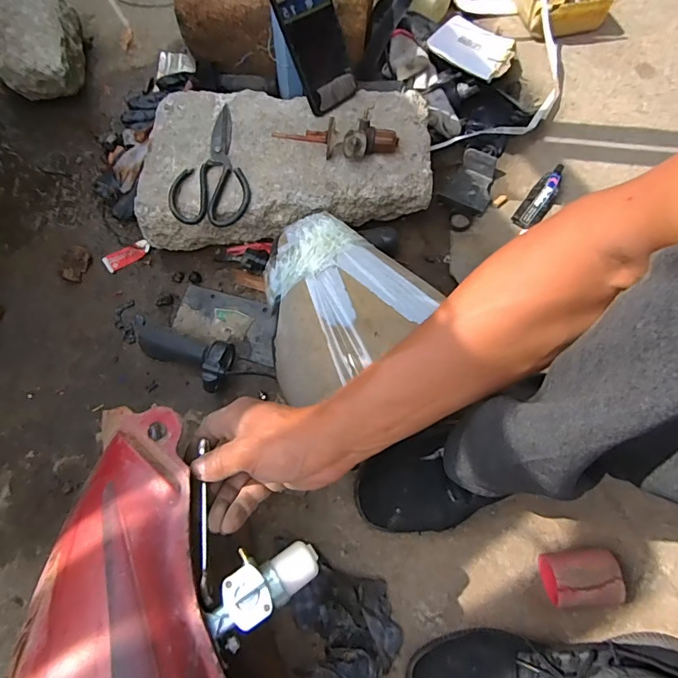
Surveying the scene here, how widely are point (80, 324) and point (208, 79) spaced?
1.526 ft

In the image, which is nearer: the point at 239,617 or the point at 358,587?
the point at 239,617

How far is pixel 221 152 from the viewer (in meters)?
0.62

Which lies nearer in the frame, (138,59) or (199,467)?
(199,467)

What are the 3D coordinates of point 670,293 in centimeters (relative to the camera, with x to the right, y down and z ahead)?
(14.3, -2.1, 20.6)

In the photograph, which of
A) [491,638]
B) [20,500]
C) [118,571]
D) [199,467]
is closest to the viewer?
[118,571]

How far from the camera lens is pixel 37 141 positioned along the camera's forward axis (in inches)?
29.47

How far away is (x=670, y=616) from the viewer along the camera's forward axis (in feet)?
1.74

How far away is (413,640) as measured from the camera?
1.718ft

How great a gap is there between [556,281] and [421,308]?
209 mm

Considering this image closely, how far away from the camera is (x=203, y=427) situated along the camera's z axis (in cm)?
40.9

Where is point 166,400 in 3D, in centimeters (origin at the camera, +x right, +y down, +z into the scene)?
(-23.8, 8.3, 61.8)

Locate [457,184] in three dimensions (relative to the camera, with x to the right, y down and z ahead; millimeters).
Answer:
(191, -252, 738)

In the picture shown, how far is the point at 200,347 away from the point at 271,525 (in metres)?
0.24

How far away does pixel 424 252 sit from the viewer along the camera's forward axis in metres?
0.71

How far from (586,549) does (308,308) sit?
0.42 meters

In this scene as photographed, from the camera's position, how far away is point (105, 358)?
63.1 centimetres

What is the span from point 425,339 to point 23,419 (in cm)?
55.9

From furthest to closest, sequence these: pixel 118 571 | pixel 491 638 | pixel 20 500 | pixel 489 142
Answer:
1. pixel 489 142
2. pixel 20 500
3. pixel 491 638
4. pixel 118 571

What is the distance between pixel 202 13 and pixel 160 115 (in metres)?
0.18

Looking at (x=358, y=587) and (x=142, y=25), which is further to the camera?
(x=142, y=25)

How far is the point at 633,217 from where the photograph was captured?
0.29m

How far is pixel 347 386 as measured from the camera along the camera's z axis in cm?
35.5
